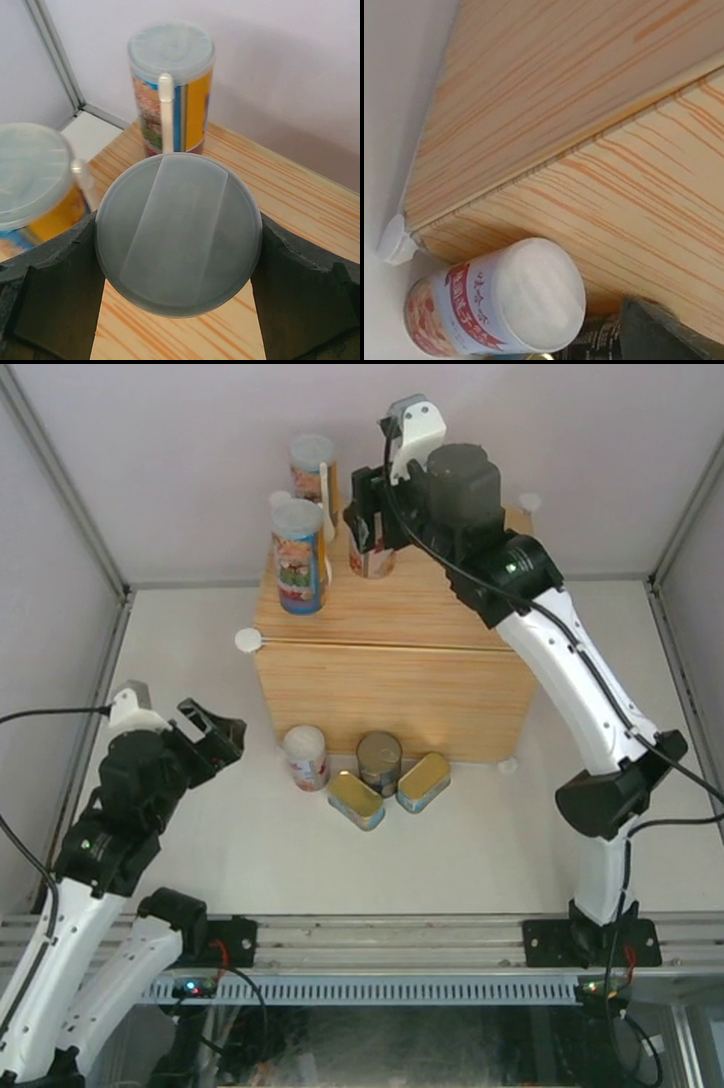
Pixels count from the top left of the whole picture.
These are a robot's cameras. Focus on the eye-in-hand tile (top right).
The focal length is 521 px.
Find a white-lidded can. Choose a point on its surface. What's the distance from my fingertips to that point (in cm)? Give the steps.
Where the fingertips would meet: at (473, 313), depth: about 14.9 cm
White-lidded can: at (498, 315), depth: about 28.4 cm
Ahead = object depth - fingertip depth = 28.4 - 14.9 = 13.5 cm
Right of the fingertips: about 1.1 cm
Down from the fingertips: about 1.8 cm
Straight-line distance = sqrt(ahead^2 + right^2 + down^2) = sqrt(13.5^2 + 1.1^2 + 1.8^2) = 13.7 cm
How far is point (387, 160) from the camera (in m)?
0.396
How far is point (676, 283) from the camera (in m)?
0.343
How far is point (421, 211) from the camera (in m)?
0.344
